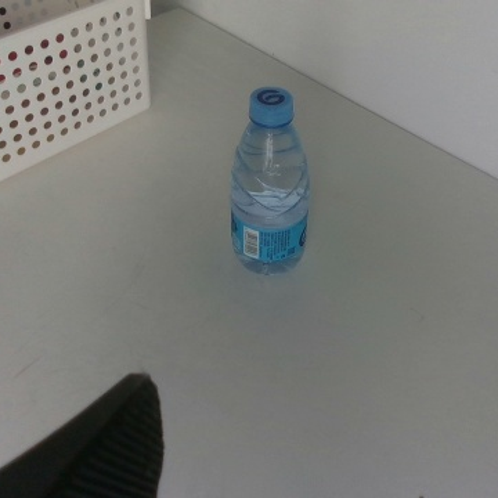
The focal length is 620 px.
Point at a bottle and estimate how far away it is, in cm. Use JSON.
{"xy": [270, 187], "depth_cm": 48.1}
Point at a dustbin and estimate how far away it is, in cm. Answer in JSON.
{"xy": [18, 97], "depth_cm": 55.9}
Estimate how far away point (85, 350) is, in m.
0.485
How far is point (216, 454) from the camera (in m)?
0.436
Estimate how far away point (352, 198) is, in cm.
62.5
